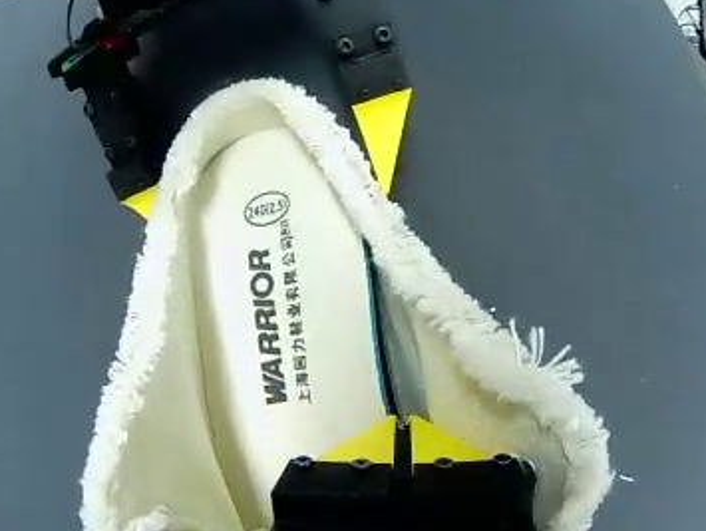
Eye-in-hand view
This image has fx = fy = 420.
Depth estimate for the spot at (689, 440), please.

Estimated at 14.2 cm.

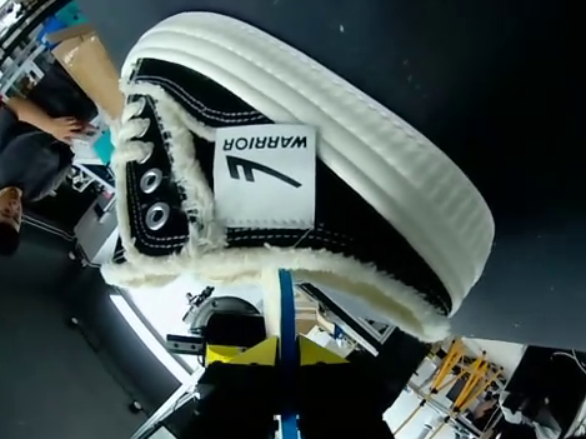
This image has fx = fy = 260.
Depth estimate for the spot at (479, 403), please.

Estimated at 198.9 cm.

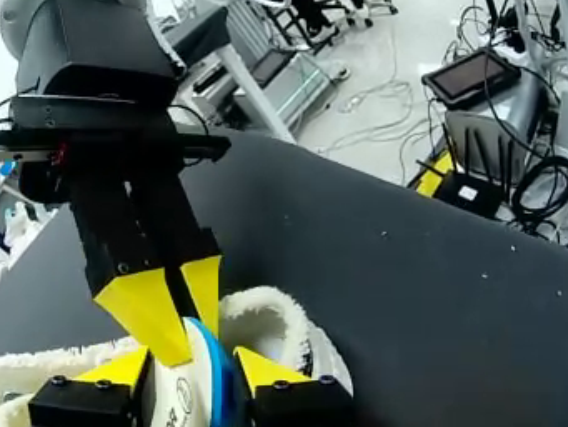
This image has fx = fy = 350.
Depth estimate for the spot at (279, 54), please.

Estimated at 169.0 cm.

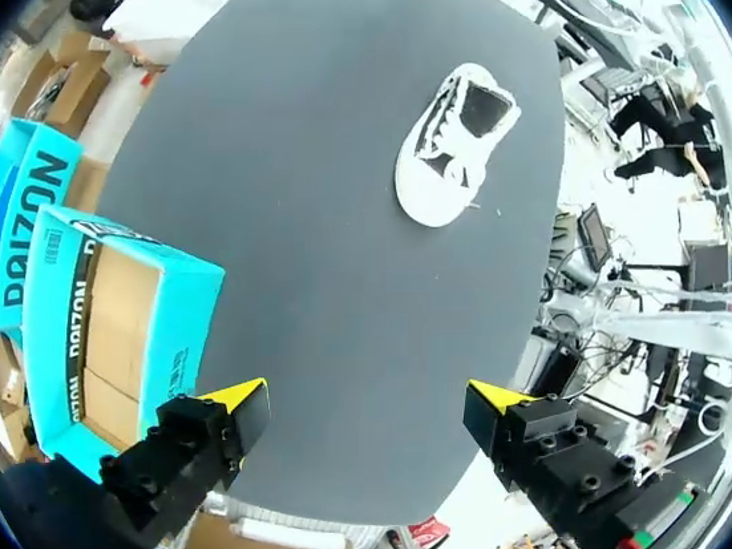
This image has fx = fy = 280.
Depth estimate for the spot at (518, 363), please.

Estimated at 37.8 cm.

